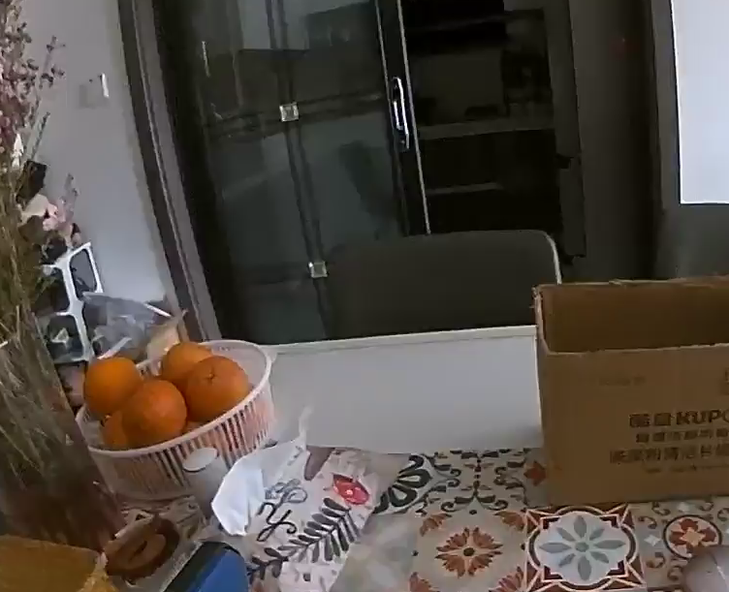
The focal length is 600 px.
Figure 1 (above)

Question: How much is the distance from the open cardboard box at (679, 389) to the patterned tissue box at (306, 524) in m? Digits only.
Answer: 0.31

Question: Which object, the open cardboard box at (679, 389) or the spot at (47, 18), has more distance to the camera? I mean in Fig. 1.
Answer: spot at (47, 18)

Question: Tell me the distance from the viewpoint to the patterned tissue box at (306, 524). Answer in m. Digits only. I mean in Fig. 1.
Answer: 0.44

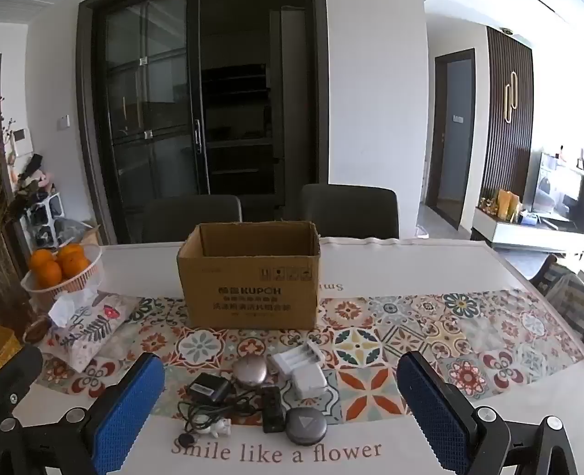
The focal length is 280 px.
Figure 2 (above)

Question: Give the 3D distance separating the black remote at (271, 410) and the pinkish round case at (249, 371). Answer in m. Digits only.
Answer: 0.07

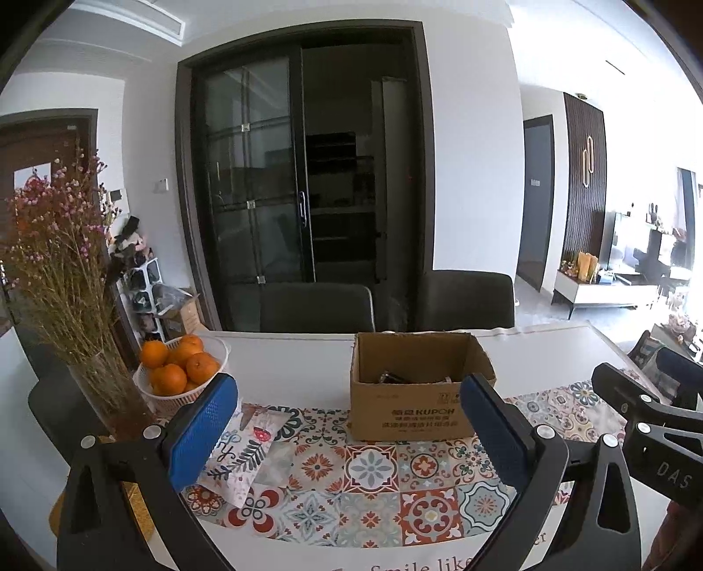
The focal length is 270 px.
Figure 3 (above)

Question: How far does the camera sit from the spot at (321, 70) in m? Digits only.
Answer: 1.56

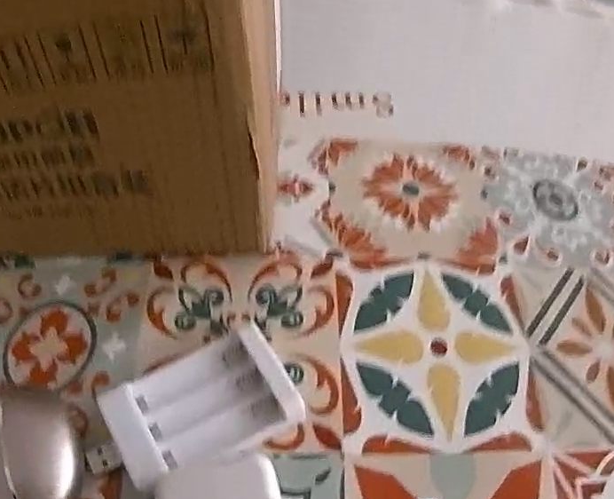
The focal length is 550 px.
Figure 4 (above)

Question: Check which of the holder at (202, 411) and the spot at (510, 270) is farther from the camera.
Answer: spot at (510, 270)

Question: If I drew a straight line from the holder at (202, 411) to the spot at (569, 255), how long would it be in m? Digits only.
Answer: 0.21

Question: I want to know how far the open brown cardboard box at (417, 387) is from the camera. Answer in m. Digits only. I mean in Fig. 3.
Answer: 0.38

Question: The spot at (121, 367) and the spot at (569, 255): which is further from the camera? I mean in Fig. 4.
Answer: spot at (569, 255)

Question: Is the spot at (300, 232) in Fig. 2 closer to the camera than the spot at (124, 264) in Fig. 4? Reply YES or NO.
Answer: NO

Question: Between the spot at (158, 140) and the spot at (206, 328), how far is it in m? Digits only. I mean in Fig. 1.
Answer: 0.65

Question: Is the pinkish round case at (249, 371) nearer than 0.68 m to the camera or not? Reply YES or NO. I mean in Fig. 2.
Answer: YES

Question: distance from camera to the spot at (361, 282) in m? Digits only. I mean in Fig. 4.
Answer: 0.26

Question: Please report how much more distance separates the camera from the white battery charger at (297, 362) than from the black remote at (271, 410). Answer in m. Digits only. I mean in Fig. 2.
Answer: 0.10

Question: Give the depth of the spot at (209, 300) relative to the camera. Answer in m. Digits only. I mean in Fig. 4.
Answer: 0.26

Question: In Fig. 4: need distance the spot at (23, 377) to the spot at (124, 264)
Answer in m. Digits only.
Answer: 0.08

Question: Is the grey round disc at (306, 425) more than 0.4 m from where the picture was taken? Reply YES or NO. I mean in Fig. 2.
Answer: NO

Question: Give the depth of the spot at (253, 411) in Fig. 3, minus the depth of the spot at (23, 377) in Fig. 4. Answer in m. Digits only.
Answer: 0.22

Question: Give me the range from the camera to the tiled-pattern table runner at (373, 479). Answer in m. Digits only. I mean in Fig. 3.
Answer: 0.38

